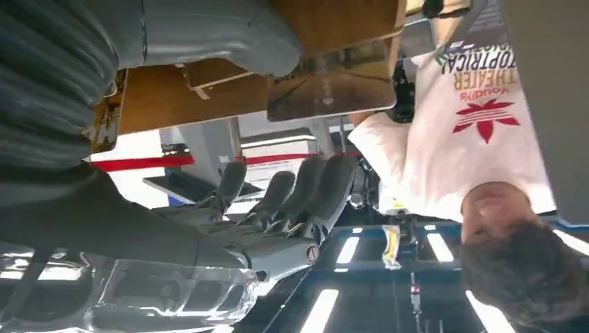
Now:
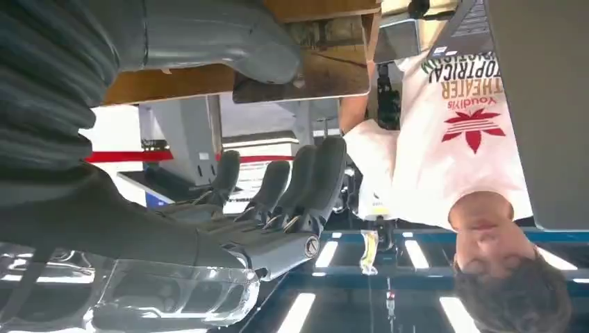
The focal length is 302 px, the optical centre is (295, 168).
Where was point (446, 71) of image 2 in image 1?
[460, 61]
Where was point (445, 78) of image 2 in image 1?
[458, 69]
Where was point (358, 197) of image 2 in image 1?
[377, 192]
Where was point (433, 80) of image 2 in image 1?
[446, 71]
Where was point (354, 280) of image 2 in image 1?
[377, 275]
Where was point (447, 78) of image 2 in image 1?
[460, 69]
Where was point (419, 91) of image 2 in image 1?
[432, 82]
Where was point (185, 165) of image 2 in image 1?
[205, 168]
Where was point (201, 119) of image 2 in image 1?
[220, 123]
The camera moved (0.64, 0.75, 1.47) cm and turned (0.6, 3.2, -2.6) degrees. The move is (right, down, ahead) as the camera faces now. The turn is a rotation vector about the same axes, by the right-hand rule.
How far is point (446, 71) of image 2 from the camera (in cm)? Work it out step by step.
Match in image 1: (460, 61)
Lens distortion: small
With the camera's turn undone = (460, 61) rotated by (-0.6, -3.2, 2.6) degrees = (443, 74)
Shift in x = 443 - 446 = -3 px, too small to triangulate
Depth by eye: about 65.4 cm
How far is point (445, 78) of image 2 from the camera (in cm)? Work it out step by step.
Match in image 1: (458, 69)
Lens distortion: small
With the camera's turn undone = (458, 69) rotated by (-0.6, -3.2, 2.6) degrees = (440, 82)
Shift in x = 440 - 445 = -5 px, too small to triangulate
Depth by eye: about 65.5 cm
